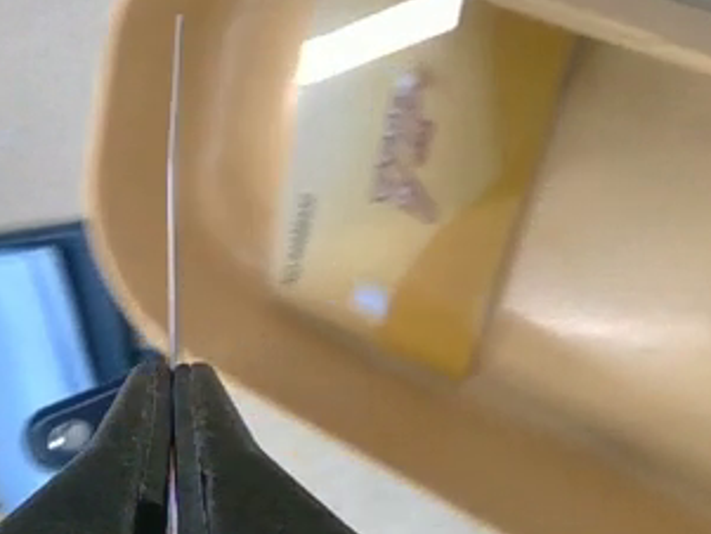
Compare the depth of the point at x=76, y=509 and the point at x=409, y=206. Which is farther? The point at x=409, y=206
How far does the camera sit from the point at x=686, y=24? 7 inches
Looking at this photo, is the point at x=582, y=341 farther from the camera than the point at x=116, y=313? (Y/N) N
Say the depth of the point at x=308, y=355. 10 inches
